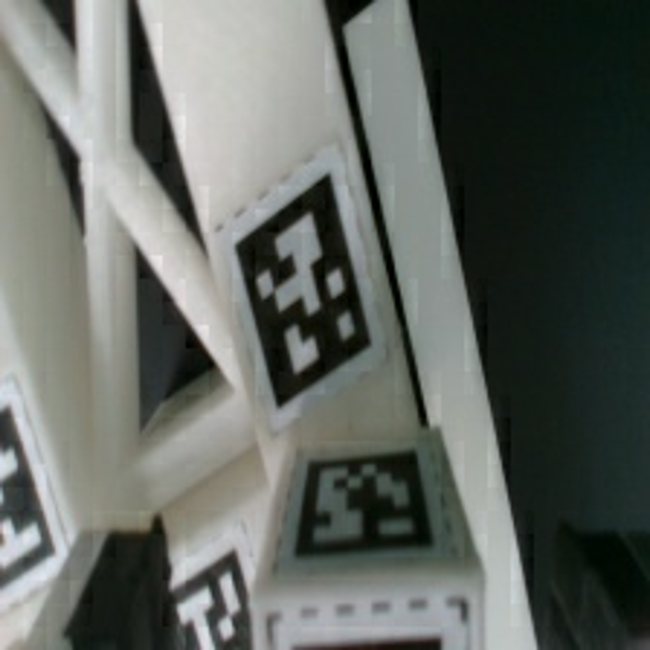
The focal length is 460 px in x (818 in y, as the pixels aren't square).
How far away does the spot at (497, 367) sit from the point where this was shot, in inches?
Approx. 6.9 in
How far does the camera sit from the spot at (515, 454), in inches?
Approx. 7.0 in
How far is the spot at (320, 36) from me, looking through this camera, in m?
Approx. 0.081 m
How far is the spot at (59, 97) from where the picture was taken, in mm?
Approx. 91 mm
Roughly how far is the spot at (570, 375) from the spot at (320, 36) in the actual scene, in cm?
Approx. 13.7 cm
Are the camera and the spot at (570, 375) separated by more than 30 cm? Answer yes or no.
No
